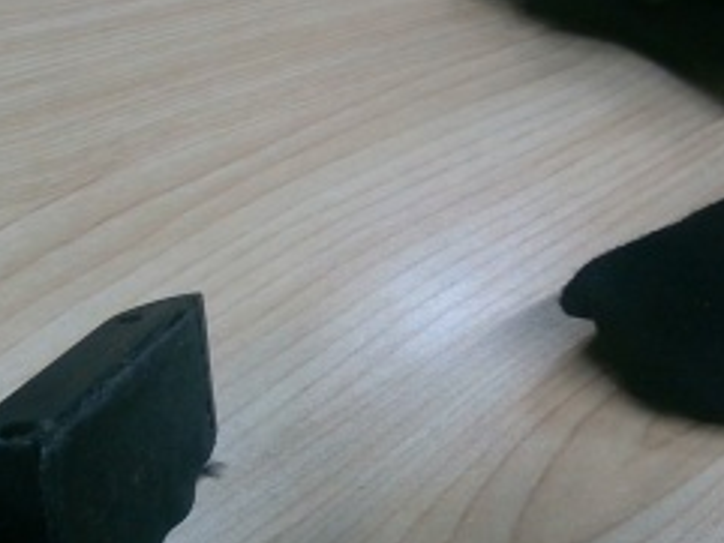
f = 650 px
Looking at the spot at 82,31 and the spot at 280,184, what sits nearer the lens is the spot at 280,184.
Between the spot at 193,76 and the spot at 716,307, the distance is 160 millimeters.
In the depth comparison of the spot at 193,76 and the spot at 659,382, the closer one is the spot at 659,382.
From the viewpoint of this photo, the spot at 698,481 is 129 millimeters away.
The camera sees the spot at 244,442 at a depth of 132 millimeters.
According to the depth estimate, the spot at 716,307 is 148 millimeters from the camera.
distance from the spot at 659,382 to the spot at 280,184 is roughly 107 millimeters
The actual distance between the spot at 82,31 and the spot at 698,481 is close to 213 millimeters.
